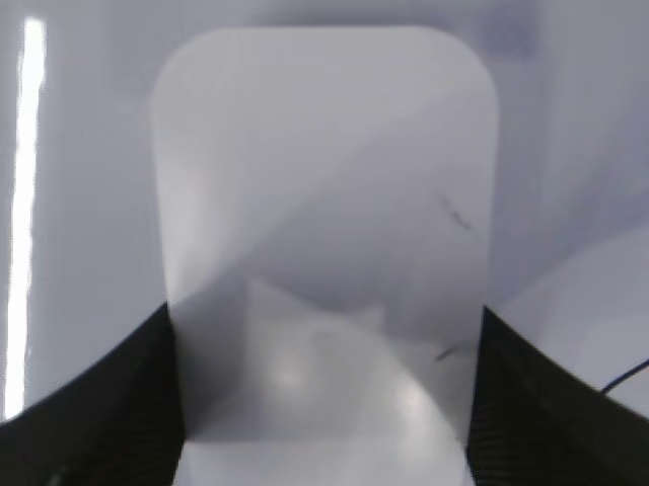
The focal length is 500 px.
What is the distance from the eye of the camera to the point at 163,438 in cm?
9.3

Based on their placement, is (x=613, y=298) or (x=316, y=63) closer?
(x=316, y=63)

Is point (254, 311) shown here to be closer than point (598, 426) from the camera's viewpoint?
No

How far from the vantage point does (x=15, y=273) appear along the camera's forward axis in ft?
0.410

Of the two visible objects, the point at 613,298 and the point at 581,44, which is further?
the point at 613,298

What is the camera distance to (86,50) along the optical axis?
10.2 centimetres

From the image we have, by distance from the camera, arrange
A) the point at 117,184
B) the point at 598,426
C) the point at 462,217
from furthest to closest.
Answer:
1. the point at 117,184
2. the point at 462,217
3. the point at 598,426

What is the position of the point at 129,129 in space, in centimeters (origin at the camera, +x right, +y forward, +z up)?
(-4.3, 10.8, 2.1)

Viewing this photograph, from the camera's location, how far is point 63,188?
0.115m

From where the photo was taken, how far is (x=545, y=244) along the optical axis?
0.113 m

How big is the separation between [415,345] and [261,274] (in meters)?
0.033

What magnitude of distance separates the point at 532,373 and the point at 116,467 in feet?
0.218

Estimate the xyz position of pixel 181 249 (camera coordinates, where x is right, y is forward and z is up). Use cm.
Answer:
(-2.7, 9.3, -0.5)

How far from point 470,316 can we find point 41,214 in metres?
0.099

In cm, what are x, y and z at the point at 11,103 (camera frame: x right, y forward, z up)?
(-6.7, 10.7, 2.6)

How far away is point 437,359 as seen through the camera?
0.097m

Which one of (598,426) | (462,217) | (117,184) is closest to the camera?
(598,426)

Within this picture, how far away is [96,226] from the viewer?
0.387 ft

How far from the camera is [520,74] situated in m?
0.099

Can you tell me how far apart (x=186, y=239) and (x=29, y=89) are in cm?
5.0

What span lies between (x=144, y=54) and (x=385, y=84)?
2.02 inches

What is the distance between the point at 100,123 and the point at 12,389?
0.085 metres

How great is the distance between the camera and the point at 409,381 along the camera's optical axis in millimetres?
99
